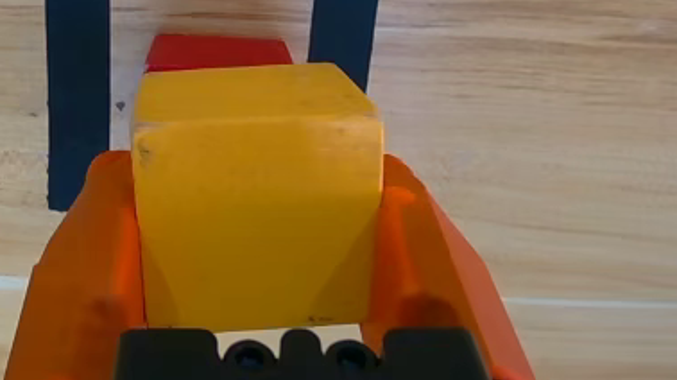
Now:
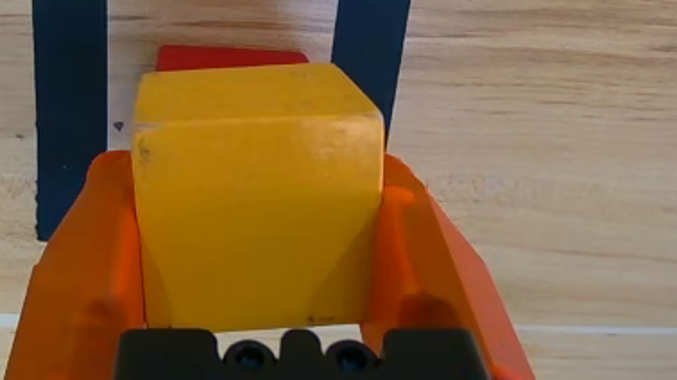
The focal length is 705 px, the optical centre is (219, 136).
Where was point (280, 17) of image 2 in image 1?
[262, 8]
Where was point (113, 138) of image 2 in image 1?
[116, 118]
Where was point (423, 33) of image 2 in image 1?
[391, 23]
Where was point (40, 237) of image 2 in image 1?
[51, 206]
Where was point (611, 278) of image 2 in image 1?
[575, 253]
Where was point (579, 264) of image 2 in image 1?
[544, 239]
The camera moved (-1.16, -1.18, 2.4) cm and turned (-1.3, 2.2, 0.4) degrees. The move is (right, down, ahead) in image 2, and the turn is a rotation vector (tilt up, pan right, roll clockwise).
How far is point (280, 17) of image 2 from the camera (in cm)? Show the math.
Match in image 1: (262, 8)
Lens distortion: small
Corrected for the turn = (262, 8) rotated by (1.3, -2.2, -0.4) degrees = (234, -9)
Disparity in x = 234 - 280 = -46 px
Pixels from centre = 234 - 219 = 15 px
Depth = (focal length · move right - pixels from centre · move ahead) / disparity = (705 · (-1.16) - 15 · 2.4) / (-46) = (-817.8 - 36) / (-46) = -853.8 / (-46) = 18.6 cm
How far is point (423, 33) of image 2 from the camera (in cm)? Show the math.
Match in image 1: (391, 23)
Lens distortion: small
Corrected for the turn = (391, 23) rotated by (1.3, -2.2, -0.4) degrees = (362, 6)
Disparity in x = 362 - 423 = -61 px
Pixels from centre = 362 - 219 = 143 px
Depth = (focal length · move right - pixels from centre · move ahead) / disparity = (705 · (-1.16) - 143 · 2.4) / (-61) = (-817.8 - 343.2) / (-61) = -1161 / (-61) = 19.0 cm
